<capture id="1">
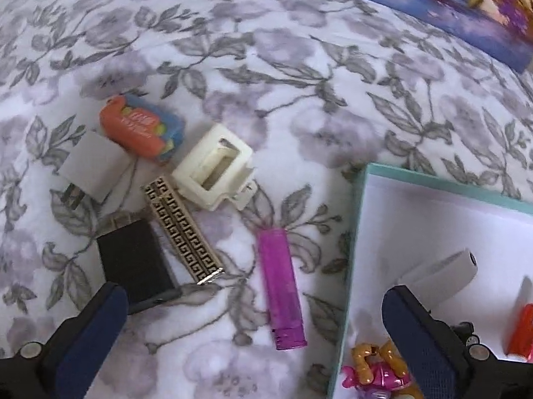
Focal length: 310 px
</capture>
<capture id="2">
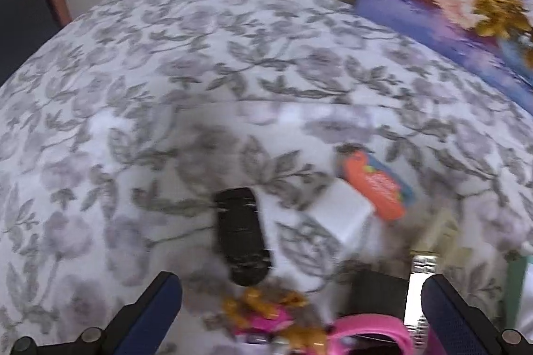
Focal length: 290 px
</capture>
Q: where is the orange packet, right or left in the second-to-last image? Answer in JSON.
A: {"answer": "left"}
